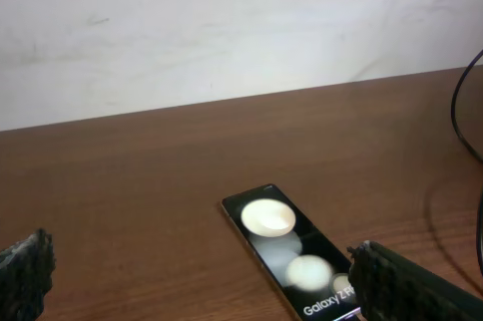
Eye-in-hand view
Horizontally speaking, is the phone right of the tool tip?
yes
